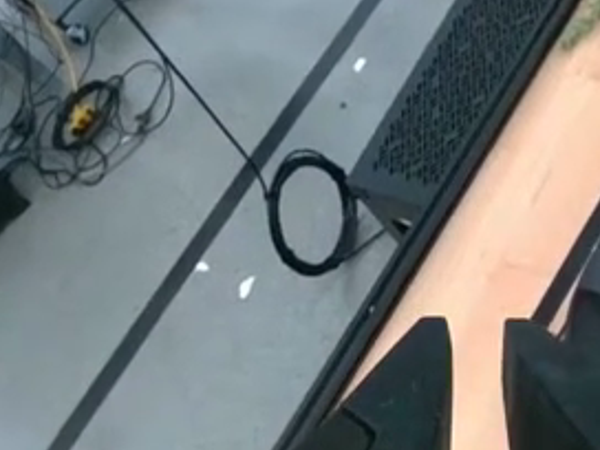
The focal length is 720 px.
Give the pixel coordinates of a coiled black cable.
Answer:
[309,208]

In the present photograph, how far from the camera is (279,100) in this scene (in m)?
2.181

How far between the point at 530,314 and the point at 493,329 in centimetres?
3.2

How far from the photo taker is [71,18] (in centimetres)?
281.9

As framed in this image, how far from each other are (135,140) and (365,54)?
788 mm

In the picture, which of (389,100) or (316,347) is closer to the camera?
(316,347)

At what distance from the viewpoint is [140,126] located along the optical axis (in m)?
2.394

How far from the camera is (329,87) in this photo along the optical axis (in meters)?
2.106

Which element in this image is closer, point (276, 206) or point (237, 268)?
point (276, 206)

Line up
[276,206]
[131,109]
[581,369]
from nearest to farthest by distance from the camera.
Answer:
[581,369]
[276,206]
[131,109]

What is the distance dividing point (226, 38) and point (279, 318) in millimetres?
1145

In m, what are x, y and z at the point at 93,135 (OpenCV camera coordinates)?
(-0.668, -0.296, 2.501)

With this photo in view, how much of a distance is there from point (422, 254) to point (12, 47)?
2.379 m

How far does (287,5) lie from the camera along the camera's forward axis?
241.8 centimetres

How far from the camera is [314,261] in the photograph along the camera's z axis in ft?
5.663

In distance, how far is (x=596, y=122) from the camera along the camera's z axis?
60.3 cm

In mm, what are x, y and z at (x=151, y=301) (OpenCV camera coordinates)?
(-384, 202, 1976)

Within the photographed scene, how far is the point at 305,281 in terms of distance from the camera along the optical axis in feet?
5.742
